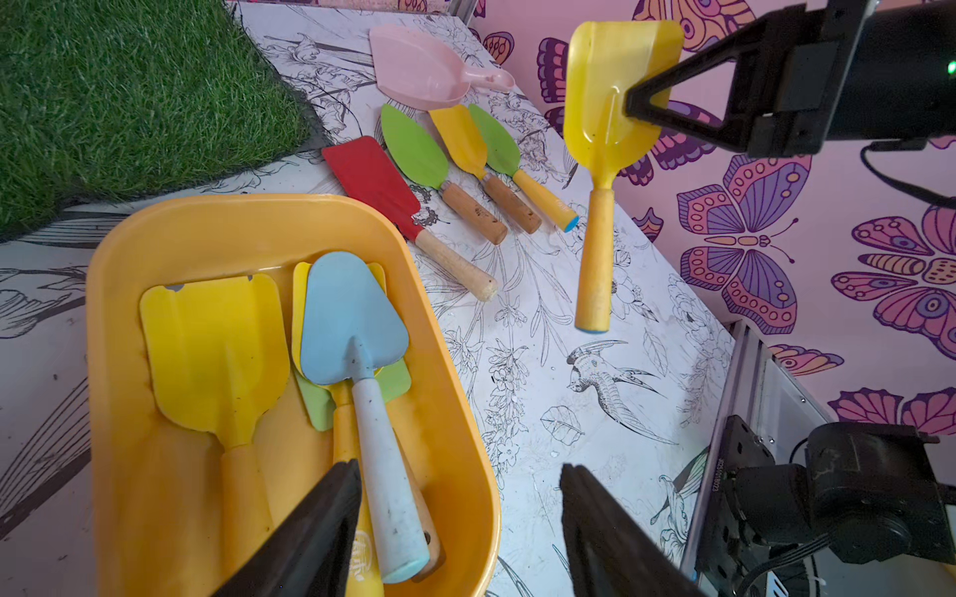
<question>Looking at the picture, would you say the red shovel at pixel (371, 175) is left or right of the yellow shovel at pixel (595, 267)?
(A) left (B) right</question>
<answer>A</answer>
<question>which direction does the orange shovel at pixel (460, 136) need to be dragged to reach the storage box at pixel (217, 228), right or left?
(A) right (B) left</question>
<answer>B</answer>
<question>How should the blue trowel at pixel (352, 321) be displaced, using the camera's left/right, up/down and forward/back directions, so that it sits where the orange shovel at pixel (460, 136) is?
(A) right 7.5 centimeters, down 19.8 centimeters, forward 17.1 centimeters (B) left 7.5 centimeters, up 19.8 centimeters, forward 17.1 centimeters (C) right 7.5 centimeters, up 19.8 centimeters, forward 17.1 centimeters (D) left 7.5 centimeters, down 19.8 centimeters, forward 17.1 centimeters</question>
<answer>C</answer>
<question>Suppose the gripper extends 20 centimeters forward. Do the fingertips end up short of the point level with the storage box at pixel (217, 228)?
(A) No (B) Yes</question>
<answer>A</answer>
<question>As seen in the frame, should the red shovel at pixel (371, 175) be carried up or down to reach the blue trowel?
(A) down (B) up</question>
<answer>A</answer>
